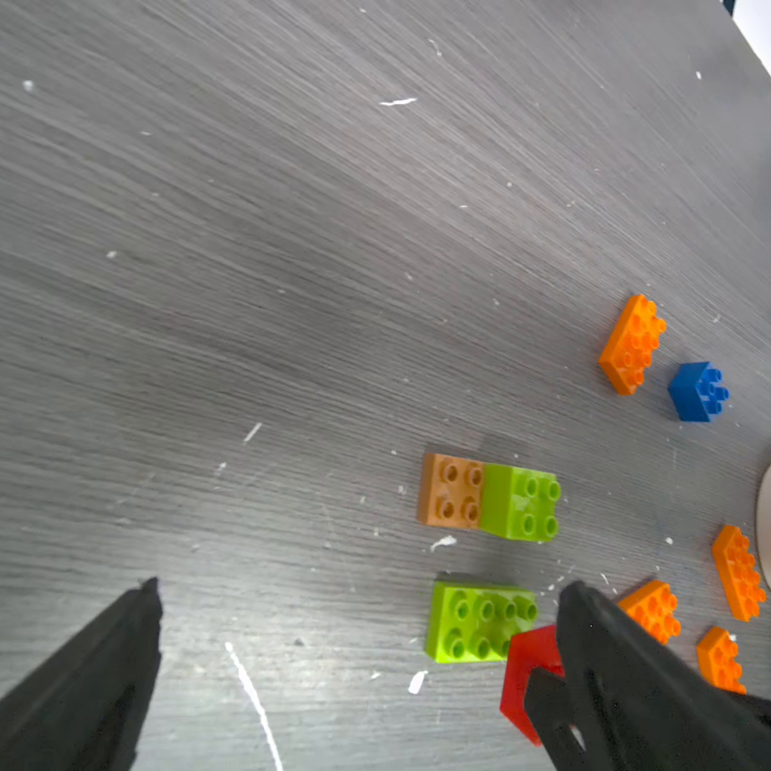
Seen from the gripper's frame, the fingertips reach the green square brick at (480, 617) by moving 2.5 in to the right, 4.2 in down and 3.0 in forward.
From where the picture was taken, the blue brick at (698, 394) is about 12.6 in away.
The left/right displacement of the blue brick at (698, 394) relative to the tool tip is 10.2 in to the right.
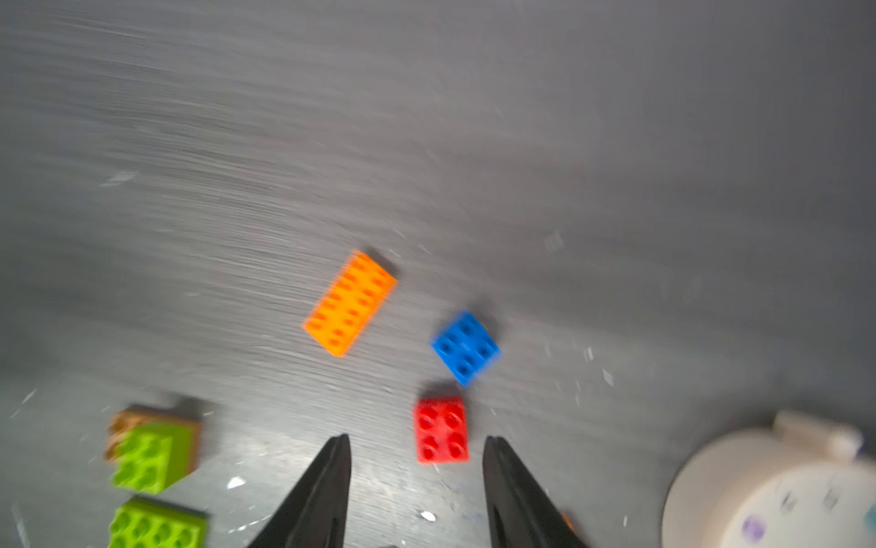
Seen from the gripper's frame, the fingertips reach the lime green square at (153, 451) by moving 6.9 in to the left, 3.7 in down and 2.5 in forward.
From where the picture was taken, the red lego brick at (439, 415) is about 7.3 in away.
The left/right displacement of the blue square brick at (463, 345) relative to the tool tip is 0.8 in to the right.
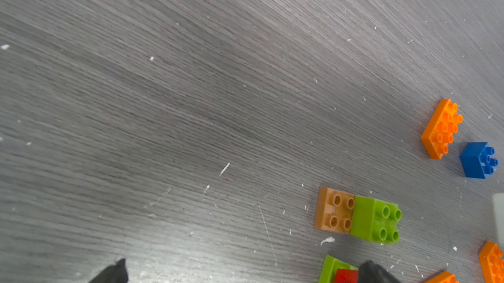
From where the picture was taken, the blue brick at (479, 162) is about 12.0 in away.
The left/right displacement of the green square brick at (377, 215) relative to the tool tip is 4.4 in to the right.
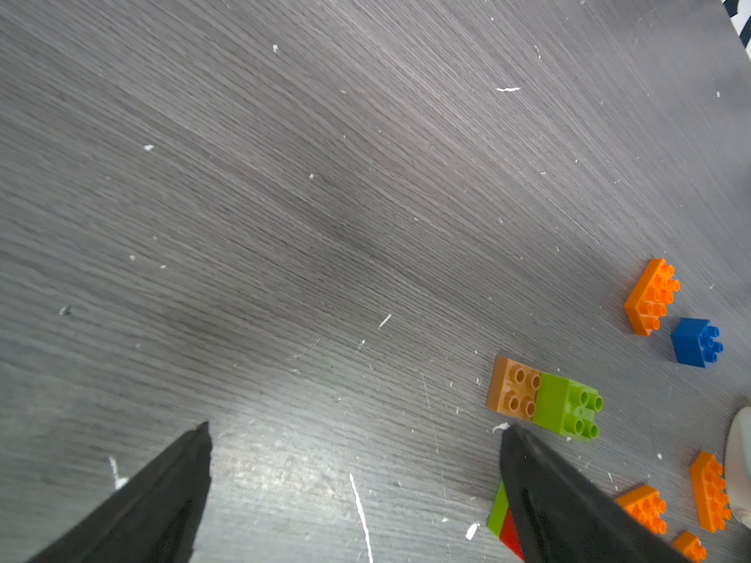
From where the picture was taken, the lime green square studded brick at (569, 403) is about 7.6 in away.
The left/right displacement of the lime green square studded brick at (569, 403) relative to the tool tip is 5.3 in to the right.
